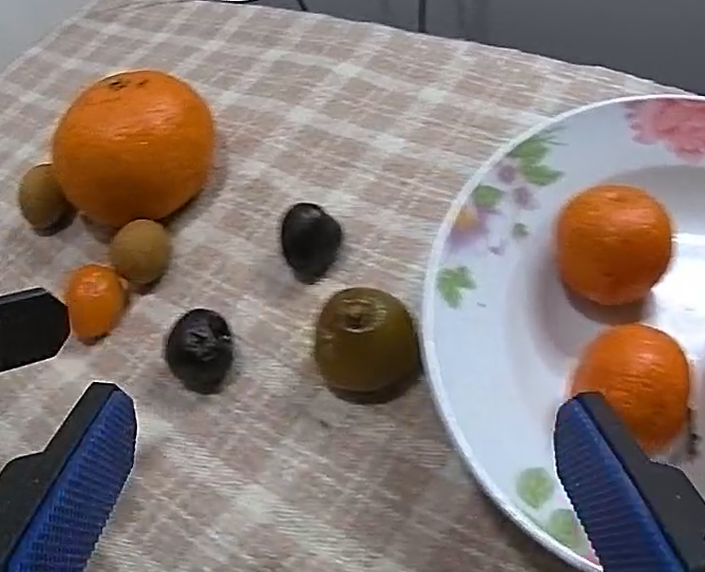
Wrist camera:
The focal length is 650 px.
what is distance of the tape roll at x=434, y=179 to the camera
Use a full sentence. I can't spot any tape roll.
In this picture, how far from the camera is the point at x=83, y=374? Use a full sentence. The distance from the camera to the point at x=83, y=374 comes out to 23.2cm.
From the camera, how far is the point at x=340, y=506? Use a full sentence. The picture puts the point at x=340, y=506 at a depth of 18.8cm.
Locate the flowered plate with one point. x=478, y=404
